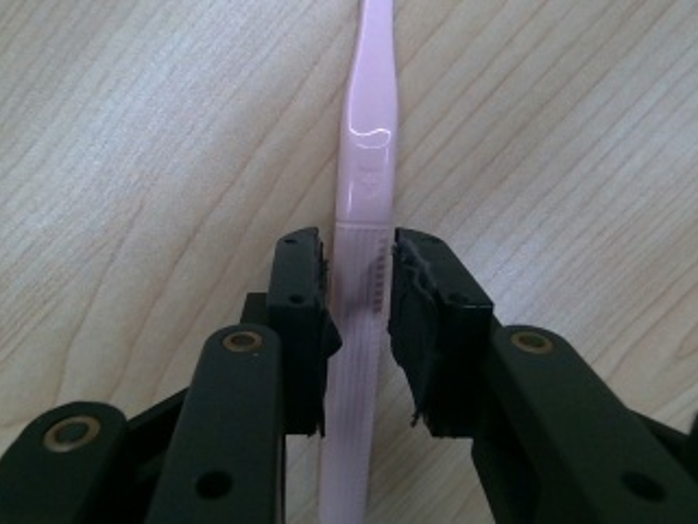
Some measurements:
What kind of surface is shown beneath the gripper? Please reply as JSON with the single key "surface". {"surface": "light wood-grain surface"}
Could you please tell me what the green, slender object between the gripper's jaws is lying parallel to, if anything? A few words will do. The slender object is pink, not green.
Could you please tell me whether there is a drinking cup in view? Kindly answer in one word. No
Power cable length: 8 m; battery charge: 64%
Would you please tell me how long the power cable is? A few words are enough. 8 m
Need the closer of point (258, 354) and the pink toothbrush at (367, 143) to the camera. point (258, 354)
